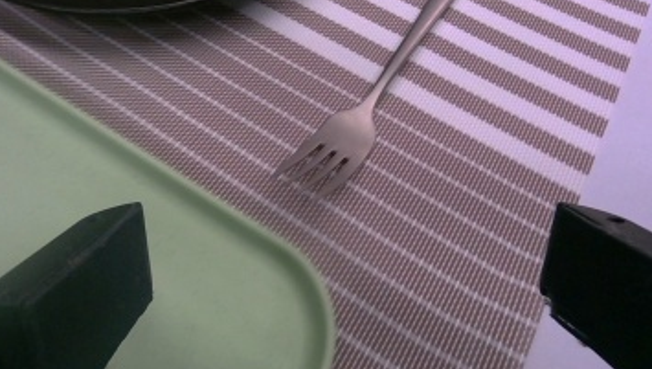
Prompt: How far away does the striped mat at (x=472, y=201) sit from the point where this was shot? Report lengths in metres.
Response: 0.163 metres

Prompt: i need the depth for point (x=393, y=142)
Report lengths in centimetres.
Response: 17.0 centimetres

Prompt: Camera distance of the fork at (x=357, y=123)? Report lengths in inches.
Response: 6.7 inches

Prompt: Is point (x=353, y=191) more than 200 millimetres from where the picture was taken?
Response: no

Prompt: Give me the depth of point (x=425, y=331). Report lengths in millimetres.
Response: 139 millimetres

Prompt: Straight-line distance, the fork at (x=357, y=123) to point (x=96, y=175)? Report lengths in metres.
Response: 0.105 metres

